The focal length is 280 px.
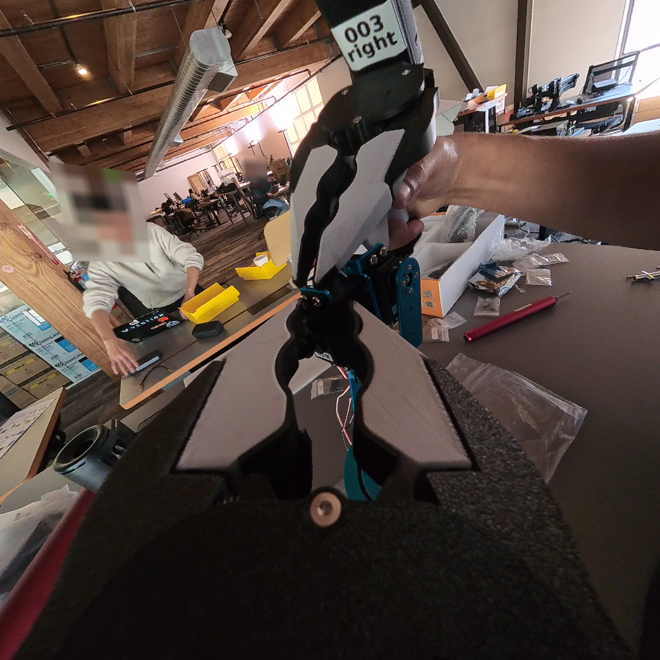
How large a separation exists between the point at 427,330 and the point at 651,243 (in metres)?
0.305

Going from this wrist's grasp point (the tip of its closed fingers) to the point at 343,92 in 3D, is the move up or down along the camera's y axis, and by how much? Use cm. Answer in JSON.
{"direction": "up", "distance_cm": 15.3}

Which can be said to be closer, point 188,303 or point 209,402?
point 209,402

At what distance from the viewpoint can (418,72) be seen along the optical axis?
167 millimetres

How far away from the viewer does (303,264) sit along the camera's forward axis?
15.4cm

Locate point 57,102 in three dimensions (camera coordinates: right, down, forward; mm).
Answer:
(-4294, -3590, 4365)

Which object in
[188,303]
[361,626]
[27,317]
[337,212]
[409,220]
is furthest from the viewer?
[27,317]

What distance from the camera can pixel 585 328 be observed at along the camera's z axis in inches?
16.64

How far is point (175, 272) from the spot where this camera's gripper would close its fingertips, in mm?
1664

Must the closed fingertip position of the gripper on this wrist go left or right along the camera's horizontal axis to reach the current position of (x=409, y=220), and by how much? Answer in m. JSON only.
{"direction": "right", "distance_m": 0.068}

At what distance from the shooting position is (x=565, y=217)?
262 mm

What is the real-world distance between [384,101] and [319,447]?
402mm

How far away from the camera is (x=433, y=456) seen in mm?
65

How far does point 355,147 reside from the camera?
0.609 ft

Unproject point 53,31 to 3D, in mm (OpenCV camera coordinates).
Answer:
(-3450, -3724, 3450)

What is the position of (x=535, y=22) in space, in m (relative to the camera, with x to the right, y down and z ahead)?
(3.237, -4.851, 4.364)

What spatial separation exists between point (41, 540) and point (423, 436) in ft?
2.076

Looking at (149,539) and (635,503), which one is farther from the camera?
(635,503)

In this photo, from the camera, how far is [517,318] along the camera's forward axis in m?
0.466

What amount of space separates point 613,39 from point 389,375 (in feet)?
22.941

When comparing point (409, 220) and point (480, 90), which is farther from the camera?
point (480, 90)

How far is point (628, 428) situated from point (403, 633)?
422mm

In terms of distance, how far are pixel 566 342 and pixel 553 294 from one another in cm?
12.6

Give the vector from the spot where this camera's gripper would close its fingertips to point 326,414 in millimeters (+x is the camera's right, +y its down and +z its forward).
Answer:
(-7, 155, 306)

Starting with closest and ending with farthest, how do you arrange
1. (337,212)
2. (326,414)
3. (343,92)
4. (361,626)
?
(361,626), (337,212), (343,92), (326,414)

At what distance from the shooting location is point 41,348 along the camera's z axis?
3193 mm

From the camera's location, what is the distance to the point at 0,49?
293.3 cm
